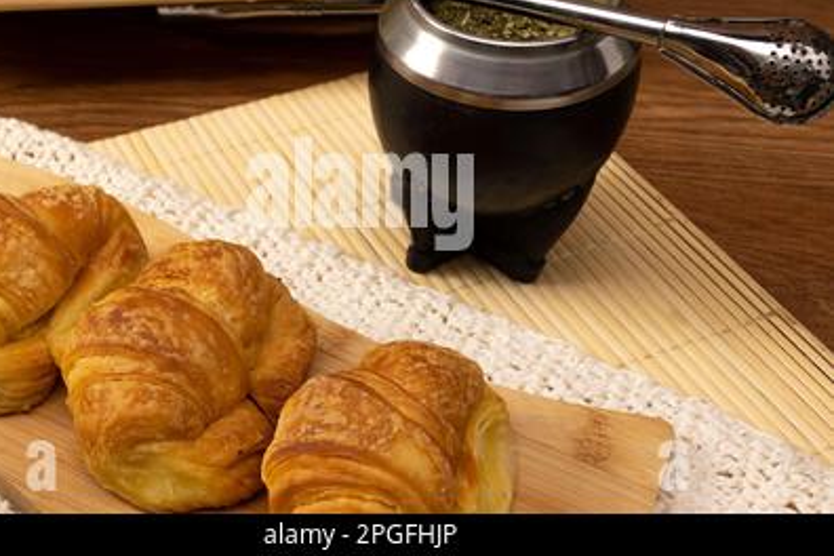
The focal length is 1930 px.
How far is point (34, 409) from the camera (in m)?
0.61
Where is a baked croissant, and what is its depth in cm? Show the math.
Position in the image: (186, 378)
Edges: (125, 498), (249, 251)
Size in the image = √((249 - 125)² + (498 - 251)²) = 276 px
Real size ≈ 8.3 cm
Depth = focal length × real size / size in the image = 1930 × 8.3 / 276 = 58.0 cm
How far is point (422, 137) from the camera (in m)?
0.65
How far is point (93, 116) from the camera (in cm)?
80.2
